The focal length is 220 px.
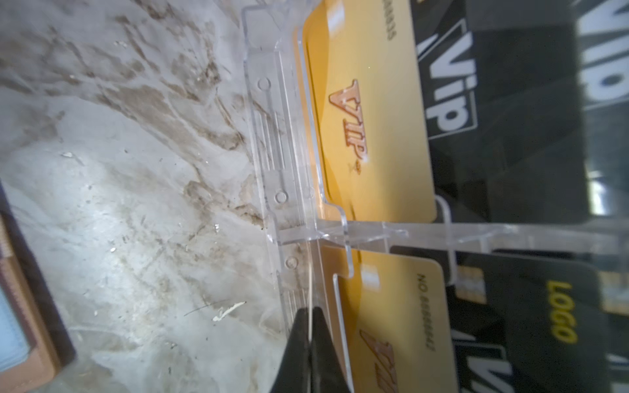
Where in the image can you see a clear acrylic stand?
[272, 136]

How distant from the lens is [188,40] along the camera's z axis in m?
0.12

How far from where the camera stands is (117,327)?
115 mm

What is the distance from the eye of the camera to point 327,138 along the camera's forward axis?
10.0cm

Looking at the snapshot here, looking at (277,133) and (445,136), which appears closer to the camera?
(445,136)

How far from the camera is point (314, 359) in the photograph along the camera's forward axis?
6.7cm

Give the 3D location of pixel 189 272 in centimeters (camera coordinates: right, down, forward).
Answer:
(-6.7, 4.0, 12.2)

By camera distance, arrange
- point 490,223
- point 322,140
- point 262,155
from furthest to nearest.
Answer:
1. point 262,155
2. point 322,140
3. point 490,223

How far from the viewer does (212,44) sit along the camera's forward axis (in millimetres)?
123

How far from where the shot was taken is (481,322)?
70 millimetres

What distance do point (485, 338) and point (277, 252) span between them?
0.10 metres

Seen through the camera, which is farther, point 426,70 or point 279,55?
point 279,55

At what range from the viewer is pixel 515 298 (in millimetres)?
64

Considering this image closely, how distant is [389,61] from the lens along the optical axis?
0.08m

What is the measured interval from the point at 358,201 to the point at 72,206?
0.463 ft

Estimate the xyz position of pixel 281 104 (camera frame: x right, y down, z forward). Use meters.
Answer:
(-0.017, -0.050, 0.130)

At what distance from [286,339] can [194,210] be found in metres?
0.09

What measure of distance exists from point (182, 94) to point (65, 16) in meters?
0.06
